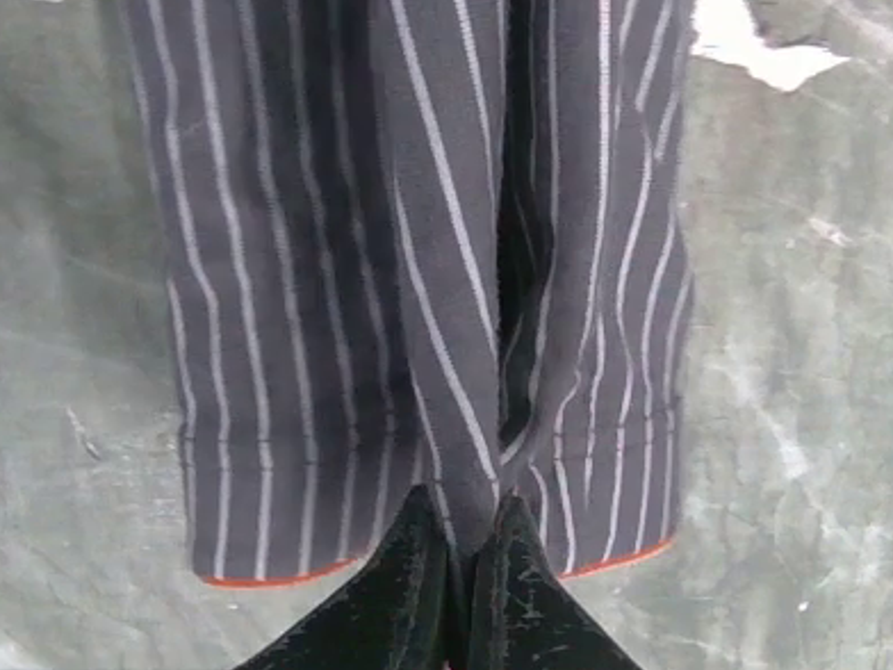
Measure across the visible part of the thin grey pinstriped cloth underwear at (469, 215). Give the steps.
Actual span ~ 8.3 cm
Opposite edges: (162, 215), (675, 215)
Span in the image = 675 - 162 = 513 px
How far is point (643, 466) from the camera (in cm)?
17.4
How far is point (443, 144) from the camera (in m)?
0.137
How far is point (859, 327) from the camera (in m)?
0.209
